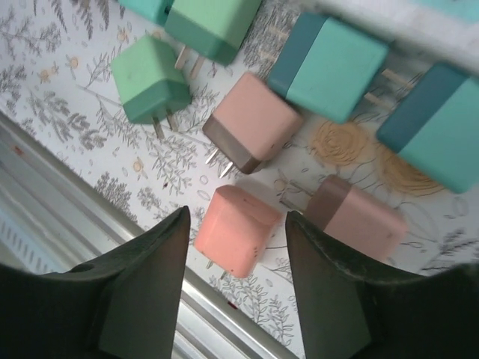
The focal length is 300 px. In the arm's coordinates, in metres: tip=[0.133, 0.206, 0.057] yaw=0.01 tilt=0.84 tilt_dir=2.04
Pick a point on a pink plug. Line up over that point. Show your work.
Pink plug: pixel (236, 232)
Going straight down, the gripper lands at: (261, 203)
Error right in the image ≈ -0.011 m
Error up in the image ≈ -0.017 m
Image right, in the arm's axes = (cos(yaw), sin(yaw)) = (cos(0.01), sin(0.01)) = (1.000, 0.010)
Image up, in the arm's axes = (-sin(yaw), cos(yaw)) = (-0.010, 1.000)
Move = error right * image right + error up * image up = -0.011 * (1.000, 0.010) + (-0.017) * (-0.010, 1.000) = (-0.011, -0.017) m
New position = tip + move = (0.133, 0.206) + (-0.011, -0.017) = (0.122, 0.189) m
Length of the move = sqrt((-0.011)^2 + (-0.017)^2) = 0.02025 m
Lined up before moving (within 0.02 m)? 0.02025 >= 0.02, so no
